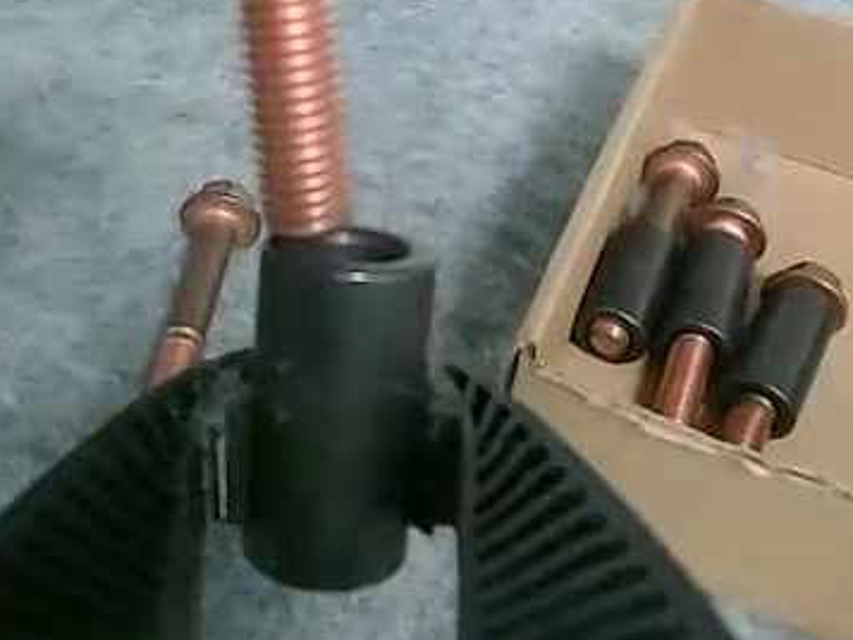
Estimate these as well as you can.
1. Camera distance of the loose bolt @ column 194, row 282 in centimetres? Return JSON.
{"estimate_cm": 25.1}
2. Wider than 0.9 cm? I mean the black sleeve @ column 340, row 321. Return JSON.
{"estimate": true}
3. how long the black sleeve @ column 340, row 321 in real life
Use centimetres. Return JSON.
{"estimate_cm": 3.9}
